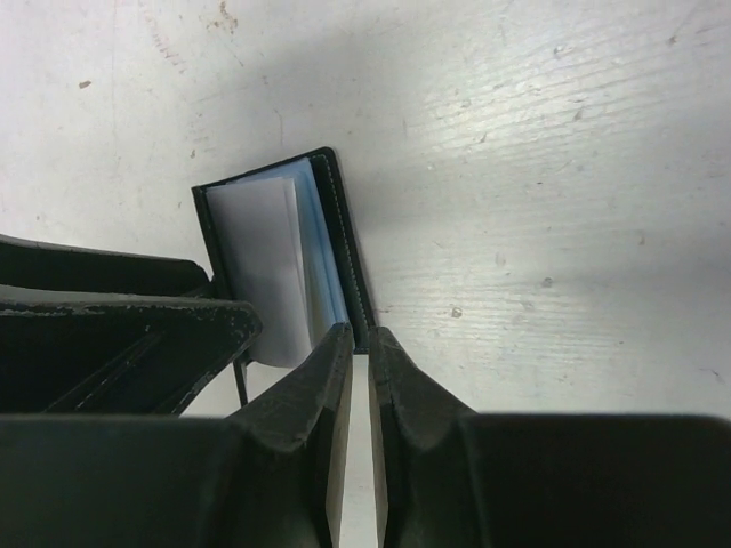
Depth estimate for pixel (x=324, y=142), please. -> 239mm
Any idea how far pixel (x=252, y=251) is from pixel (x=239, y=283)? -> 22mm
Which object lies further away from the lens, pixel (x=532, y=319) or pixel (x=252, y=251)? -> Pixel (x=252, y=251)
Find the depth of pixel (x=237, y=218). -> 258mm
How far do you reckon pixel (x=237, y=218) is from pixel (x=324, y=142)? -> 61mm
